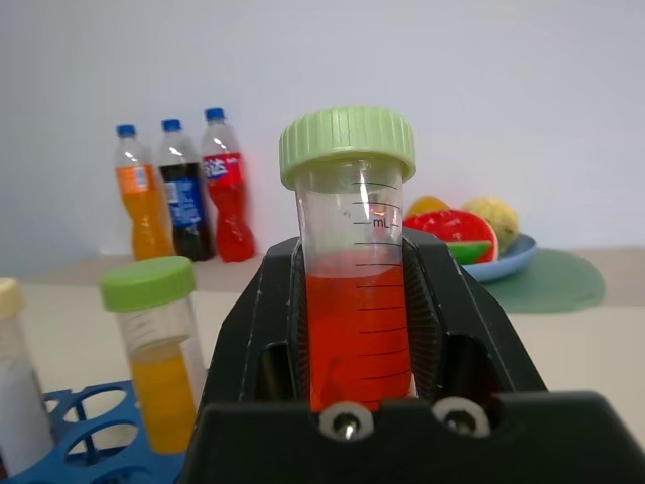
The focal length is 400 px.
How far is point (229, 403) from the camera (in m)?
0.060
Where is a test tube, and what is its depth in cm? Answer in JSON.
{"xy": [146, 292], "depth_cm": 14.9}
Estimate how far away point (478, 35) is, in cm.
50.7
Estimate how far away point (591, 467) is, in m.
0.050
